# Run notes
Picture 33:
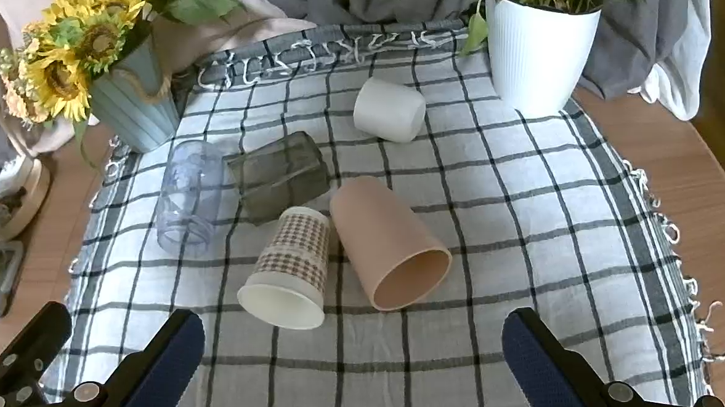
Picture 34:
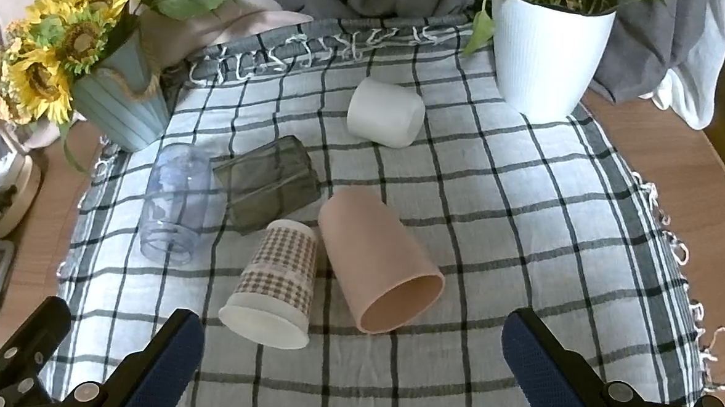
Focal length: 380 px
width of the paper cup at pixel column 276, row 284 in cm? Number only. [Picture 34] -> 5.8
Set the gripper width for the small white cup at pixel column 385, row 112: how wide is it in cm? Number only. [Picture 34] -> 7.9
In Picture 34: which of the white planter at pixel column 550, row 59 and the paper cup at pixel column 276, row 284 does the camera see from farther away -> white planter
